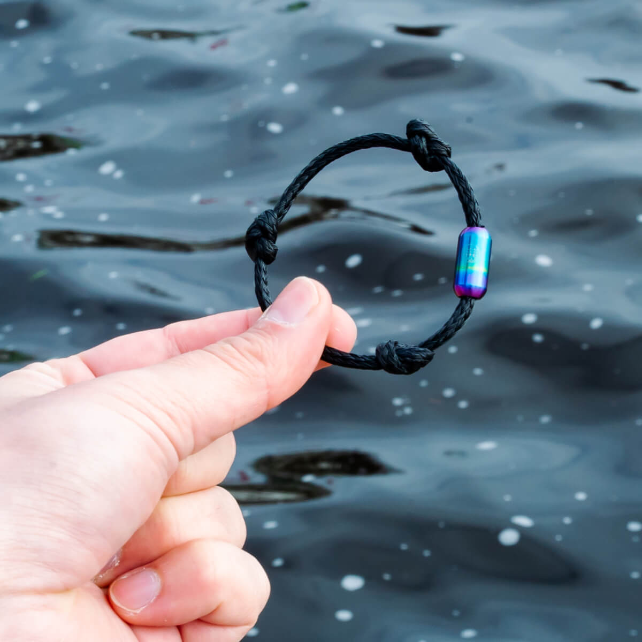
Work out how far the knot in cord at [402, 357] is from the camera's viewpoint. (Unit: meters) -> 0.293 m
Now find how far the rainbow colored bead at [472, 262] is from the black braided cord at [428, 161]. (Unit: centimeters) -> 3.5 cm
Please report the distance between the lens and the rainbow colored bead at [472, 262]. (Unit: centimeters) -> 29.1 cm
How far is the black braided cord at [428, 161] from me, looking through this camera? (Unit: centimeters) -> 30.7 cm
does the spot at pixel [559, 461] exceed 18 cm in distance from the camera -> yes
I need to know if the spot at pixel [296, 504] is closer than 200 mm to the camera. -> no
